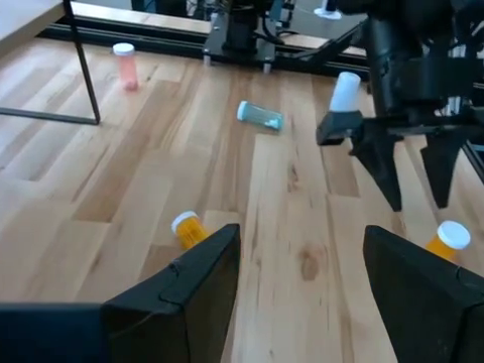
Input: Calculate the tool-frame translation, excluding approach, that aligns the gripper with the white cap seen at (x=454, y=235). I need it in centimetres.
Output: In the end effector's frame, pointing the fingers straight at the white cap seen at (x=454, y=235) calls for a shift of 14.3 centimetres to the right and 8.4 centimetres down.
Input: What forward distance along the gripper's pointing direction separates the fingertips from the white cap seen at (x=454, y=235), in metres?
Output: About 0.155 metres.
